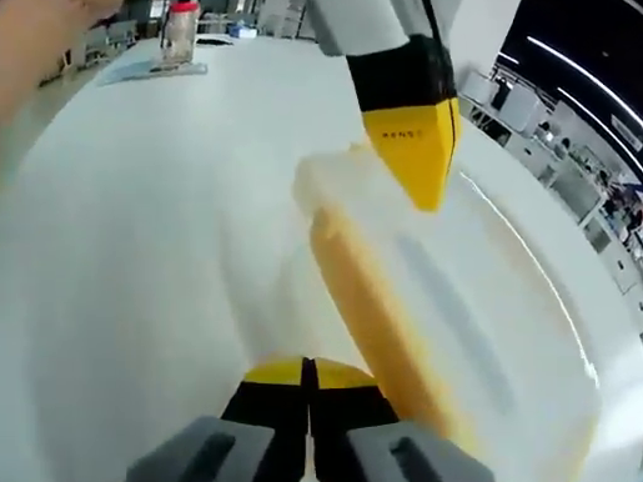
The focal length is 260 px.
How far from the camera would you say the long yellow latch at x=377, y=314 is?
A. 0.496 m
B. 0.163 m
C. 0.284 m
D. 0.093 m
B
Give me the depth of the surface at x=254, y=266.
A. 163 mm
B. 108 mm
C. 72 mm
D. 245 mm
A
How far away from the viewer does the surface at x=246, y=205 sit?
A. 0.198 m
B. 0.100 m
A
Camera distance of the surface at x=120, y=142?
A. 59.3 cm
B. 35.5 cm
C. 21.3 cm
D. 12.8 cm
C
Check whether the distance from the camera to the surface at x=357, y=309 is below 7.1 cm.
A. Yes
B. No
B
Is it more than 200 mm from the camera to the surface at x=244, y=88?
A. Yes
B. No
A
